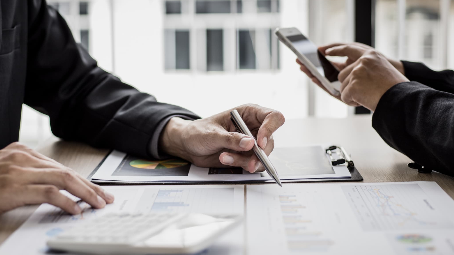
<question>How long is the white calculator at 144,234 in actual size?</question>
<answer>Judging from the image, the white calculator at 144,234 is about 0.170 m long.</answer>
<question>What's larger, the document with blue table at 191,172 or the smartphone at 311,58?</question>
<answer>The larger object between the document with blue table at 191,172 and the smartphone at 311,58 turns out to be the document with blue table.</answer>
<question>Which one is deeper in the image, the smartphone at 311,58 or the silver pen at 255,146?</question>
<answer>Depth comparison of the silver pen at 255,146 and the smartphone at 311,58: the farther is the smartphone.</answer>
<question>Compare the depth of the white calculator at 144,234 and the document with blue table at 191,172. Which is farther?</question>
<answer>Comparing how far the white calculator at 144,234 and the document with blue table at 191,172 are from the camera, the farther is the document with blue table.</answer>
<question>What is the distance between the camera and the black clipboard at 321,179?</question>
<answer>Looking through the camera, the black clipboard at 321,179 is about 0.715 m away.</answer>
